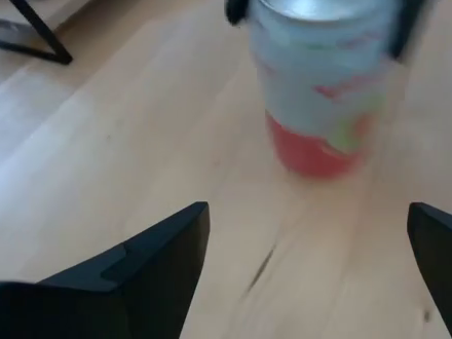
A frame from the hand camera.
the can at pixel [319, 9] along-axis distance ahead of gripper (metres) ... 0.04
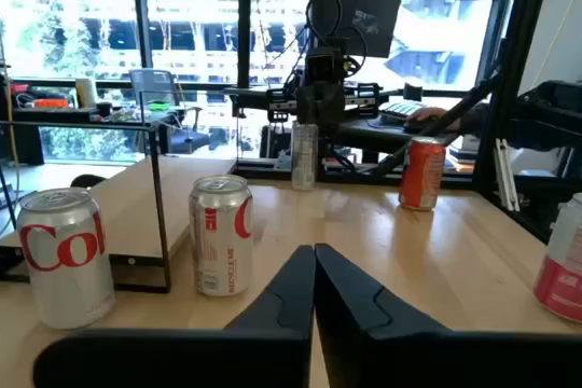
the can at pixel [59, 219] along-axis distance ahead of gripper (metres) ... 0.16
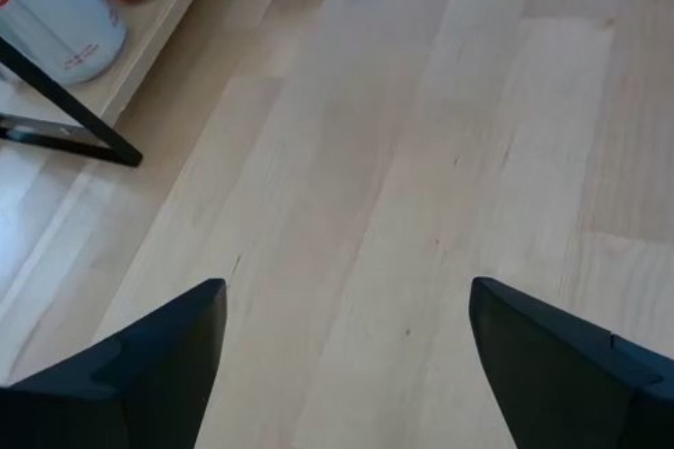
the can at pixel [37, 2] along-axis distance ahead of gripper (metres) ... 0.18
